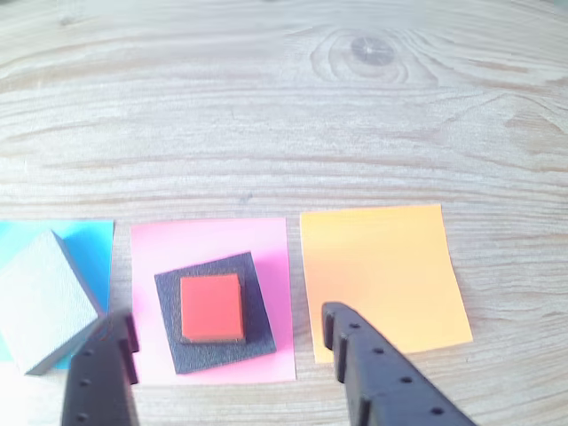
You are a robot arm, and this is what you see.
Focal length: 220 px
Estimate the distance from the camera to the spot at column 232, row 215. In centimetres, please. The scene depth at the spot at column 232, row 215 is 24.2 cm.
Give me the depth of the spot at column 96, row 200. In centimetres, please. The distance between the camera and the spot at column 96, row 200 comes out to 24.5 cm.
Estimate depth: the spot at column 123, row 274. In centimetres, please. The camera is separated from the spot at column 123, row 274 by 22.6 cm.
